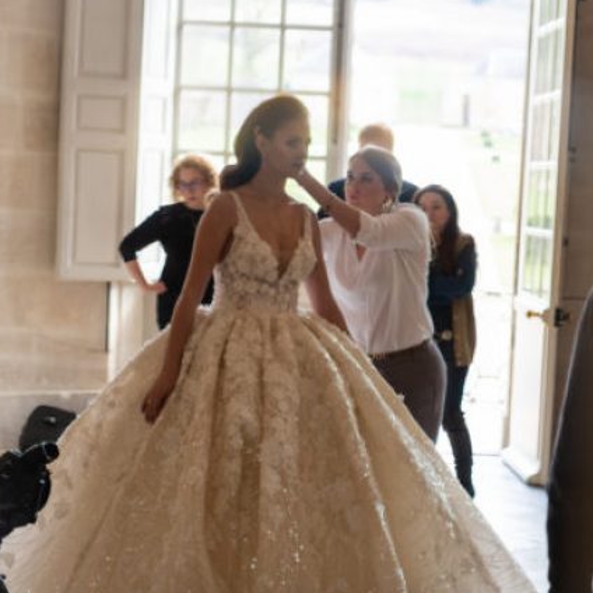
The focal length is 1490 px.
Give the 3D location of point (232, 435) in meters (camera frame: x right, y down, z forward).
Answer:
(-0.15, 0.33, 3.55)

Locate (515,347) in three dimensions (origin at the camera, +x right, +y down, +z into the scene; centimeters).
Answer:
(113, 26, 773)

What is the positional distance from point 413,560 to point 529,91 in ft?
15.1

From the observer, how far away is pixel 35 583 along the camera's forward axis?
365 cm

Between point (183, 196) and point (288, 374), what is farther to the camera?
point (183, 196)

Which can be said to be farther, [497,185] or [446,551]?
[497,185]

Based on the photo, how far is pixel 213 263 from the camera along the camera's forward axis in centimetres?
380

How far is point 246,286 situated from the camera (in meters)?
3.85

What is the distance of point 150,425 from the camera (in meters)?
3.68

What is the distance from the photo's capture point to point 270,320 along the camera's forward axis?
3.82 metres

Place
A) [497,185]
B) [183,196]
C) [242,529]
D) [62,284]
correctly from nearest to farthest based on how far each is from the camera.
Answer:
[242,529], [183,196], [62,284], [497,185]

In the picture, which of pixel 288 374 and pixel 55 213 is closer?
pixel 288 374

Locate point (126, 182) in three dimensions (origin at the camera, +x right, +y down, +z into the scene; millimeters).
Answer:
(-852, -571, 7488)

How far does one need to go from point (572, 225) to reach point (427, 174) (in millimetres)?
7573

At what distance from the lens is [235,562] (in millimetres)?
3483

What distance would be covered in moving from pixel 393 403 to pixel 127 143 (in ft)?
12.9

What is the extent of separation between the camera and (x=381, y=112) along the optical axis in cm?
1515

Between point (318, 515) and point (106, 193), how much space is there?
13.8 ft

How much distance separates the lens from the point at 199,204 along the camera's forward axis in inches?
231

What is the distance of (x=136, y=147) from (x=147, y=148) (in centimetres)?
9

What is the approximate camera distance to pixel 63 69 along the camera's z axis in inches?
294

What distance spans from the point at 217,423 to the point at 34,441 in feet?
12.1

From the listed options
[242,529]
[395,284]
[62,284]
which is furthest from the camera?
[62,284]
